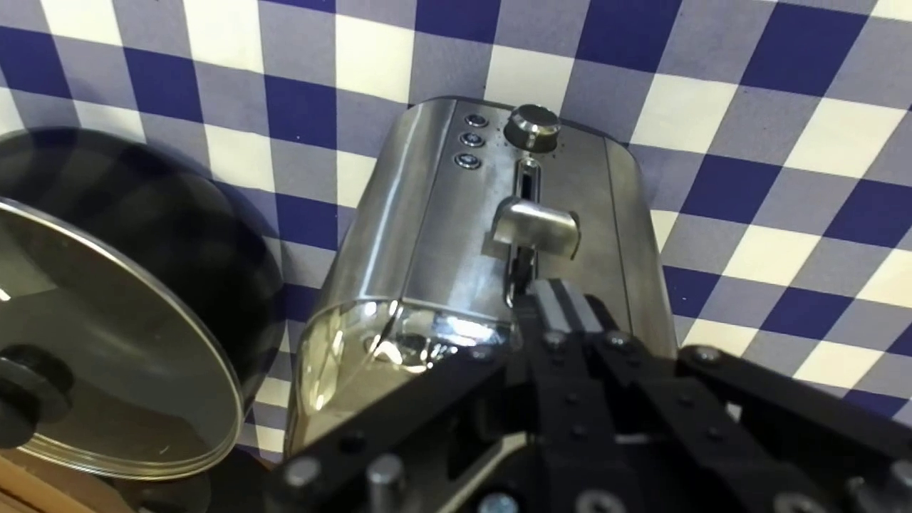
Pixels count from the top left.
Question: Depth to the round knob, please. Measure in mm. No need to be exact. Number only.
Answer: 243

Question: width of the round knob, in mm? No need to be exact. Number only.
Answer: 25

